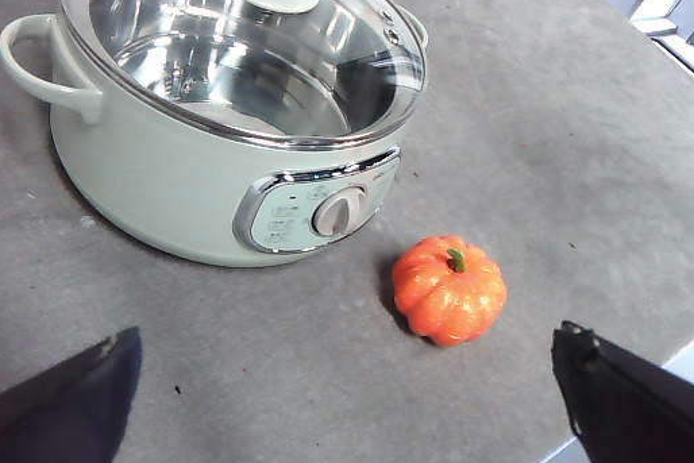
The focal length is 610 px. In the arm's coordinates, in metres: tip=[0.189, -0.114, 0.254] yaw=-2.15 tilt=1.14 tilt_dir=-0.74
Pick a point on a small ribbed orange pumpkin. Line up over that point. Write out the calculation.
Small ribbed orange pumpkin: at (448, 289)
Spot straight below the gripper: below the image
Offset right in the image ≈ 0.139 m
Offset up in the image ≈ 0.188 m
Image right, in the arm's axes = (cos(yaw), sin(yaw)) = (cos(-2.15), sin(-2.15)) = (-0.547, -0.837)
Image up, in the arm's axes = (-sin(yaw), cos(yaw)) = (0.837, -0.547)
Move = offset right · image right + offset up · image up = 0.139 · (-0.547, -0.837) + 0.188 · (0.837, -0.547) = (0.081, -0.219) m
Goal = tip + move = (0.189, -0.114) + (0.081, -0.219) = (0.270, -0.333) m
Length of the move = √(0.081² + (-0.219)²) = 0.233 m
Already lined up (within 0.02 m)? 0.233 ≥ 0.02, so no
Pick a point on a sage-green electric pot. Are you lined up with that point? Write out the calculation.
Sage-green electric pot: at (165, 180)
Spot straight below the gripper: below the image
Offset right in the image ≈ -0.062 m
Offset up in the image ≈ 0.193 m
Image right, in the arm's axes = (cos(yaw), sin(yaw)) = (cos(-2.15), sin(-2.15)) = (-0.547, -0.837)
Image up, in the arm's axes = (-sin(yaw), cos(yaw)) = (0.837, -0.547)
Move = offset right · image right + offset up · image up = -0.062 · (-0.547, -0.837) + 0.193 · (0.837, -0.547) = (0.195, -0.054) m
Goal = tip + move = (0.189, -0.114) + (0.195, -0.054) = (0.384, -0.168) m
Length of the move = √(0.195² + (-0.054)²) = 0.202 m
Lined up (within 0.02 m)? 0.202 ≥ 0.02, so no
